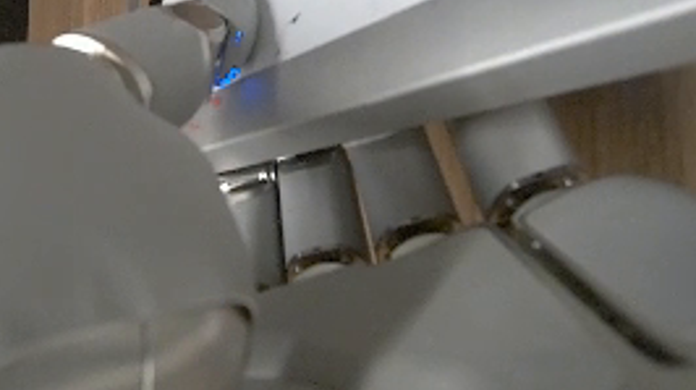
Query: Taking depth into account, what's the distance between pixel [540, 367] and pixel [74, 1] in centimetres? A rough figure will do. Format: JSON
Result: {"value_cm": 54}
Query: In this photo, does pixel [540, 367] lie less than 3 centimeters from the point the shot was taken from? Format: JSON
Result: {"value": false}
Query: Calculate the distance from pixel [503, 192] to pixel [540, 328]. Measure in centimetres. A rough figure will do. Format: JSON
Result: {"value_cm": 3}
Query: From this vantage point, how far off is pixel [692, 312] in centimetres? A rough figure will do. Format: JSON
Result: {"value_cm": 7}
Query: Check whether pixel [74, 1] lies at a greater depth than pixel [600, 344]. Format: JSON
Result: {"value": true}
Query: How far into the scene is pixel [467, 291], counting from the camera in centimetres? A rough figure will do. Format: JSON
Result: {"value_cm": 8}
